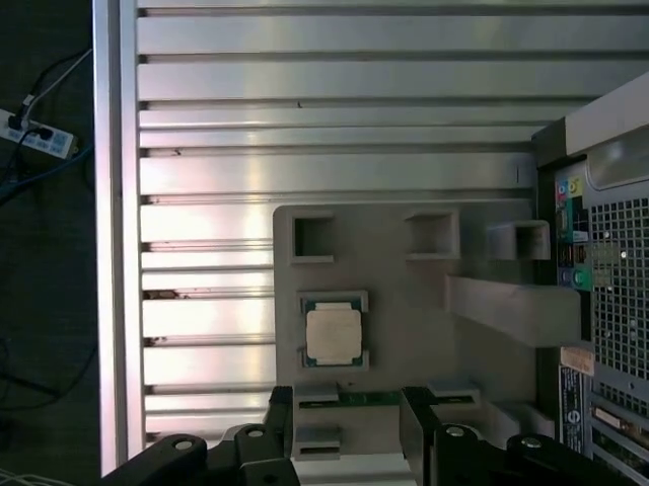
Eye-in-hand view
Am I right that the thin green strip at <370, 397> is closer to the camera than the computer case at <614, 252>, or not?
=> no
What depth would a depth sensor at the camera report for point <161, 169> (centimeters)?
=> roughly 33.5 centimetres
What is the Euclidean distance between point <161, 169> and the computer case at <614, 252> (centimeters)?
=> roughly 34.2 centimetres
Compare the grey holder tray at <406, 264> with point <19, 265>: which one is closer to the camera?
=> the grey holder tray at <406, 264>
Work out how far the thin green strip at <370, 397> is from the grey holder tray at <406, 264>. [centimeters]
=> roughly 11.1 centimetres
Say how far point <155, 414> is from point <19, 265>. [centimeters]
=> roughly 107.0 centimetres
How far does the camera sit from point <155, 414> (centimeters)?
=> roughly 33.4 centimetres
Okay, point <256, 138> versus point <90, 369>: which one's closer to the camera?
=> point <256, 138>
